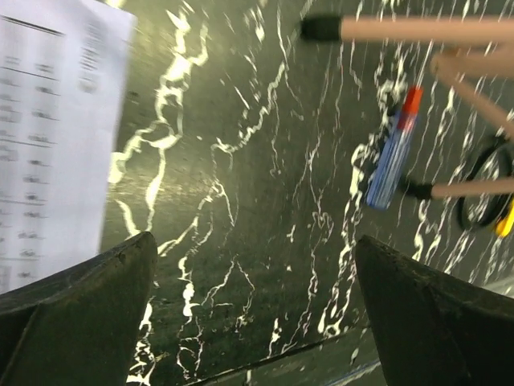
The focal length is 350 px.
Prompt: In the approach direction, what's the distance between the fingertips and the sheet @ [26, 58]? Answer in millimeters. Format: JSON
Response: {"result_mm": 73}

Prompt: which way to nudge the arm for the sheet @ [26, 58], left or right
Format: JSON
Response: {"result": "left"}

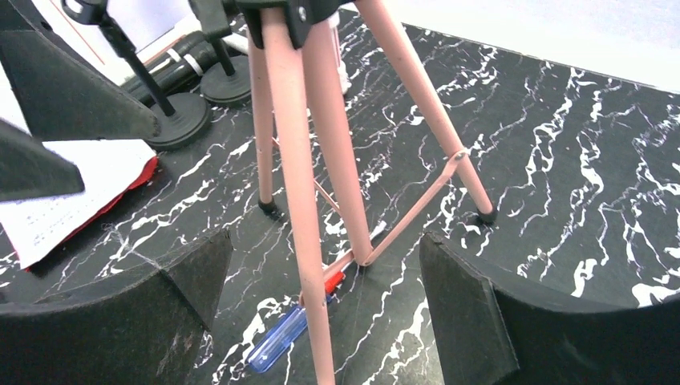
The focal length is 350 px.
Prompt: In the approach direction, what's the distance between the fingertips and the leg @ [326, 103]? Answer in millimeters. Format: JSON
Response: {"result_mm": 76}

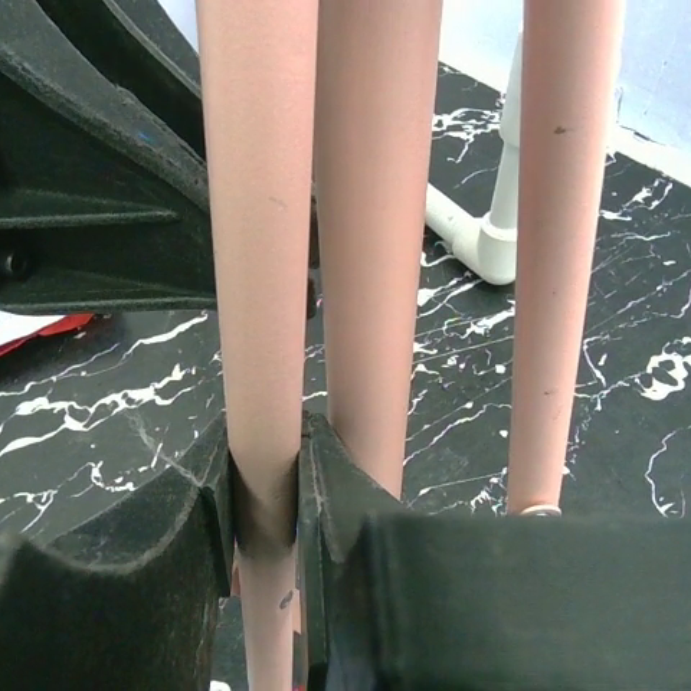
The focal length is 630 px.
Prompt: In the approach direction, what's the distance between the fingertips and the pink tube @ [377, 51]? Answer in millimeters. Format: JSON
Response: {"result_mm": 7}

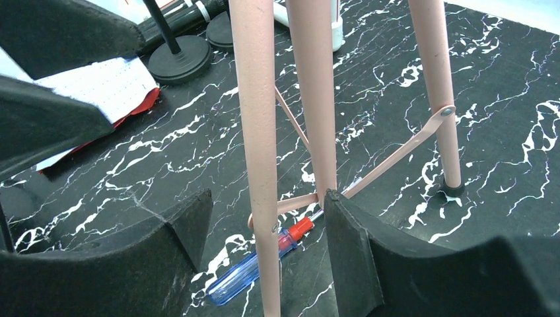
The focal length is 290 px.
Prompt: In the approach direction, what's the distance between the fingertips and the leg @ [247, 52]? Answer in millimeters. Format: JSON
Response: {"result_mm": 6}

